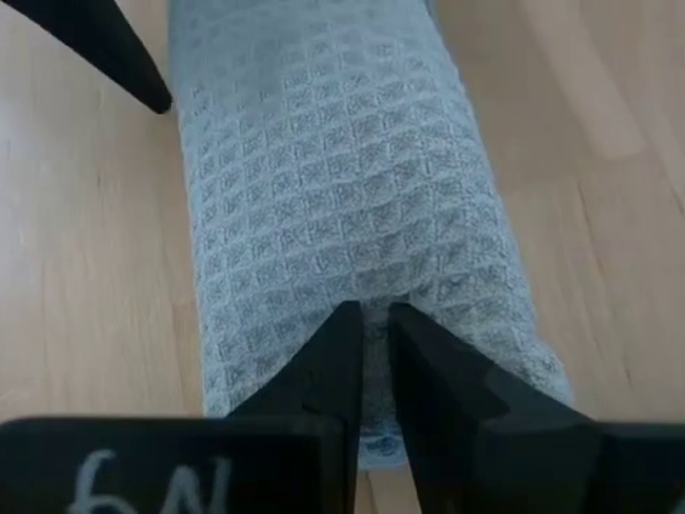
Q1. the camera and point (632,99) less than 300 millimeters apart? True or false?
A1. true

Q2. Please report the distance between the lens and point (264,350).
A2. From the lens, point (264,350) is about 120 millimeters away.

Q3. Between point (668,304) and point (44,170), which is nearer the lens?
A3. Comparing how far point (44,170) and point (668,304) are from the camera, the nearer is point (668,304).

Q4. distance camera point (209,331)
A4. The estimated depth of point (209,331) from the camera is 126 millimeters.

